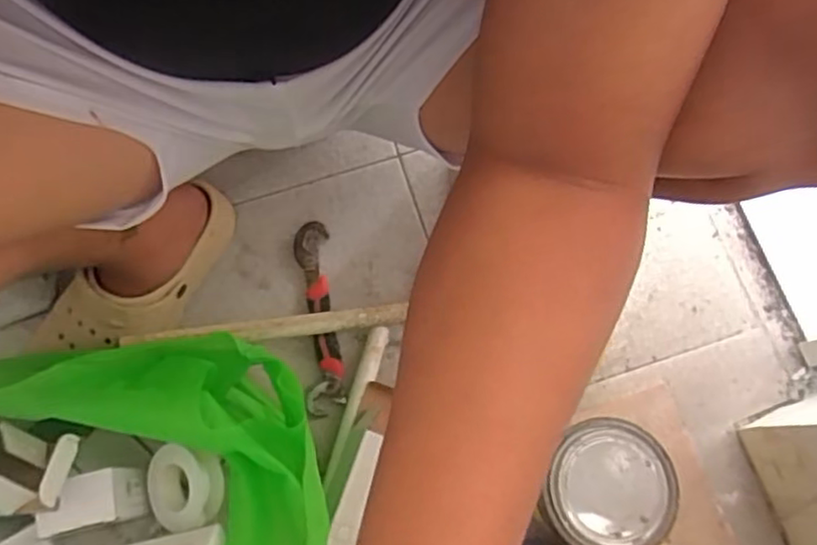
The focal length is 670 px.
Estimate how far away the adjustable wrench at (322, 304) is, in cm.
69.4
